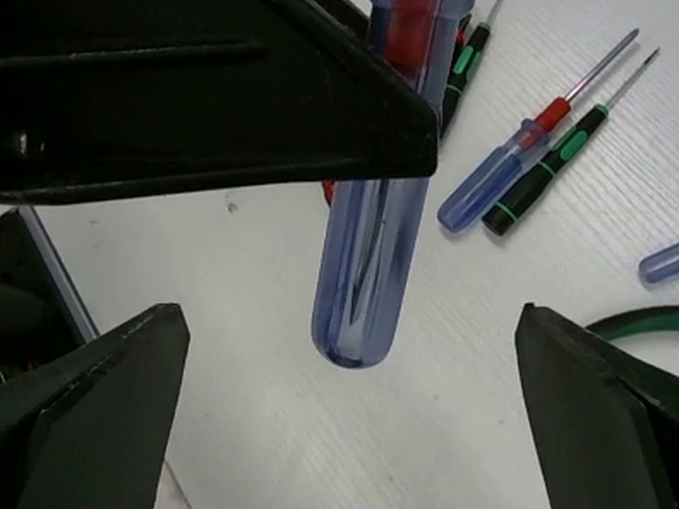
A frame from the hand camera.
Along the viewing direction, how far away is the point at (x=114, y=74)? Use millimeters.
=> 113 millimeters
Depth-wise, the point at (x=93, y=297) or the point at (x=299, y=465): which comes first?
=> the point at (x=299, y=465)
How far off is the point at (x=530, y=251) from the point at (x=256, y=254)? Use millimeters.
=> 182 millimeters
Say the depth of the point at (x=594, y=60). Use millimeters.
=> 405 millimeters
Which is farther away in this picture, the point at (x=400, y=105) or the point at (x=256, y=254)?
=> the point at (x=256, y=254)
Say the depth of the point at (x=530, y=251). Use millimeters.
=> 395 millimeters
